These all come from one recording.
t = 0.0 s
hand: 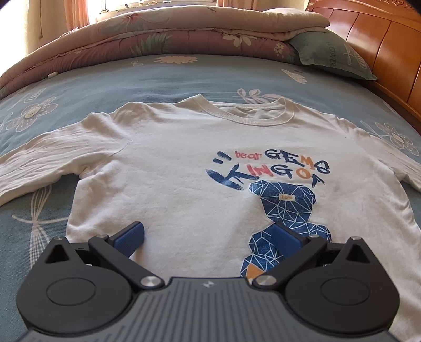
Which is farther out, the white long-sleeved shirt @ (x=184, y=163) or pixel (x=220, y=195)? The white long-sleeved shirt @ (x=184, y=163)
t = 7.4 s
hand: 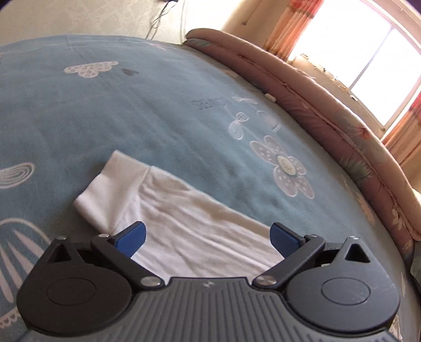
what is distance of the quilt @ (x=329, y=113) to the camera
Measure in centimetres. 67.8cm
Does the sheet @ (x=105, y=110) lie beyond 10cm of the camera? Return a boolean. True
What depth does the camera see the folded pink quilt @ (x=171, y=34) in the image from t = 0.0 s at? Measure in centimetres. 62.3cm
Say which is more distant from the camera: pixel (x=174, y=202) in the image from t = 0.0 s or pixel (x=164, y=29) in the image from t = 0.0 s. Pixel (x=164, y=29) in the image from t = 0.0 s
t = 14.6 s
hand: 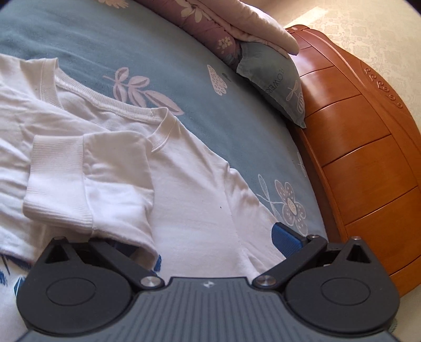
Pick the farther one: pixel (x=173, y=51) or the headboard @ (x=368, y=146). The headboard @ (x=368, y=146)
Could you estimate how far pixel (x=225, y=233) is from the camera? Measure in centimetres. 22.0cm
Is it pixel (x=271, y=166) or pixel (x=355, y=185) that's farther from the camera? Pixel (x=355, y=185)
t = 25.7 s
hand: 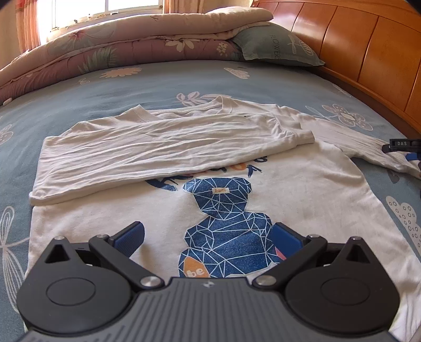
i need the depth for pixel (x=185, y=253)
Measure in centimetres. 14.5cm
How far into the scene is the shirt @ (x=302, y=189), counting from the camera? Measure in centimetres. 20.5cm
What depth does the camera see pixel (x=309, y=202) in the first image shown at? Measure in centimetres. 17.4cm
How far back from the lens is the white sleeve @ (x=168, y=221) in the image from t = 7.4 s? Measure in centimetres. 18.5cm
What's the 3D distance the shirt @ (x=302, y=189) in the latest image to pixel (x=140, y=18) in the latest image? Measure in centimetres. 85.0cm
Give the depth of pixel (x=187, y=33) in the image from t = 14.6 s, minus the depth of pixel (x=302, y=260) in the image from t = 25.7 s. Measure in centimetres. 46.2cm
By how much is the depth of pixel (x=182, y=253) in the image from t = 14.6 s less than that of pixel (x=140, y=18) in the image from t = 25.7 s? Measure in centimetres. 39.6cm
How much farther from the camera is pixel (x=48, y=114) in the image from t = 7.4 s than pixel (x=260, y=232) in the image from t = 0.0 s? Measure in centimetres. 3.8cm
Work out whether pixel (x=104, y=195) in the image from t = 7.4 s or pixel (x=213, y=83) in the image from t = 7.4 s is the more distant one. Pixel (x=213, y=83) in the image from t = 7.4 s
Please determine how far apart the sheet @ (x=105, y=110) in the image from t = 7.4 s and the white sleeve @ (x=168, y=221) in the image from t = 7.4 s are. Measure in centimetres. 18.8cm
